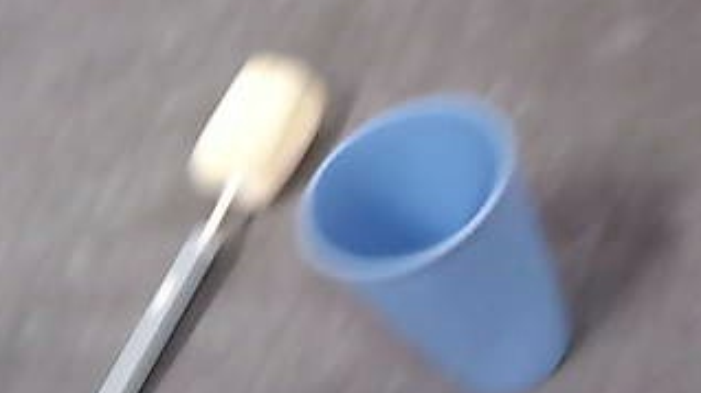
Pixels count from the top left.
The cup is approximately 7.5cm in width.
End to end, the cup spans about 11.4cm.
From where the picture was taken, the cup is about 40.4cm away.
